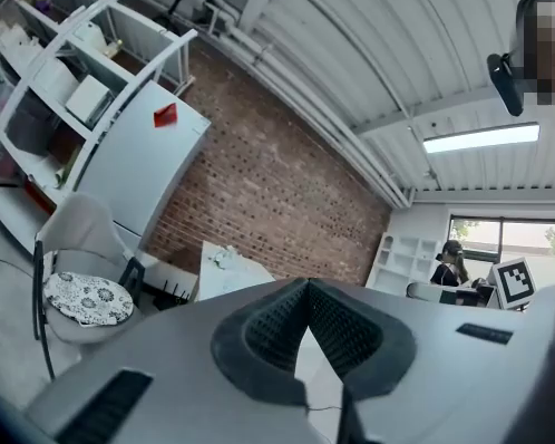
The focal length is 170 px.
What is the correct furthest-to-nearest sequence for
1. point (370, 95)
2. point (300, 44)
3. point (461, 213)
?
point (461, 213) → point (370, 95) → point (300, 44)

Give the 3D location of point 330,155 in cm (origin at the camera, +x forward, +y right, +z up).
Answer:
(218.5, 74.5, 94.4)

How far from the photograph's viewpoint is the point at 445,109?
87.3cm

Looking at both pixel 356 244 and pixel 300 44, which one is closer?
pixel 300 44

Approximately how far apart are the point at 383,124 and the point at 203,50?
2.318 m

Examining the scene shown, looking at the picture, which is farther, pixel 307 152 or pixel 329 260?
pixel 329 260

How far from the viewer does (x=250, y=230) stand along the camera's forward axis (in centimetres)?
185.4

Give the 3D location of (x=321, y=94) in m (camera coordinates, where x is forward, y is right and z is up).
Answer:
(1.745, 0.528, 1.655)

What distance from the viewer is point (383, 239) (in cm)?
276.1

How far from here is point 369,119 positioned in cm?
176.2

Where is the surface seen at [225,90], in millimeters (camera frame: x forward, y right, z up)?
(1488, -620, 1383)

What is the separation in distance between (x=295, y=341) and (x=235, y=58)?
2.373 metres

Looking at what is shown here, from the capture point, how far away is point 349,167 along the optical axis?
238.0 cm

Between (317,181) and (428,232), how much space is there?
2266 millimetres

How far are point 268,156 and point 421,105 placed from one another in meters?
1.844

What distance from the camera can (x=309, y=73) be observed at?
1524 millimetres

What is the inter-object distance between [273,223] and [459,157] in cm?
272.3

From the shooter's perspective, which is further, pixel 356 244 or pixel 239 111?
pixel 356 244

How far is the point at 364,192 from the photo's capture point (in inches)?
102.12

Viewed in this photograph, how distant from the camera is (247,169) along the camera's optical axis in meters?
1.745

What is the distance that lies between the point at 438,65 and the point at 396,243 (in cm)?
269.8

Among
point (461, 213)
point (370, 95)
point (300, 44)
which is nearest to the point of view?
point (300, 44)

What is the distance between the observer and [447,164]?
1.630 m
